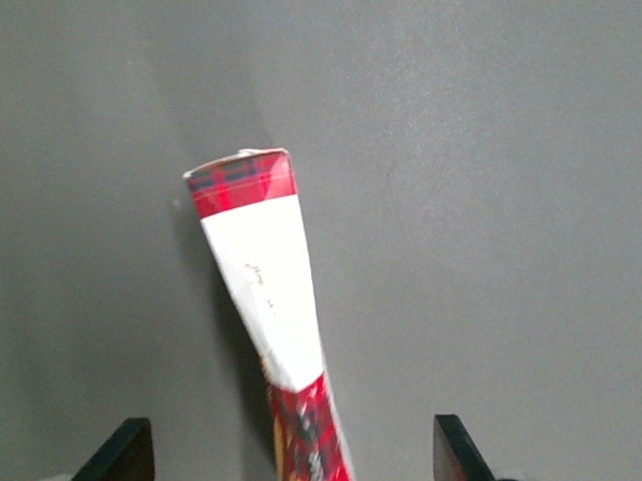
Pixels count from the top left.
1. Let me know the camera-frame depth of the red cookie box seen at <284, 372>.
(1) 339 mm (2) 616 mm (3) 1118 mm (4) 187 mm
4
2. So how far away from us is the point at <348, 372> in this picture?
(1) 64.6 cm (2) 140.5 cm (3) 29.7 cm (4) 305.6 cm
3
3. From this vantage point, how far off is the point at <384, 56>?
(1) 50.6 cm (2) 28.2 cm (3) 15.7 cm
2
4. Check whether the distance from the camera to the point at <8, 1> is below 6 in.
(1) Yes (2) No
2
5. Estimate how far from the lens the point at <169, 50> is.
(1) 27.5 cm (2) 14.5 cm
1
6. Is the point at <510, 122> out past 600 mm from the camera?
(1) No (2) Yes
1
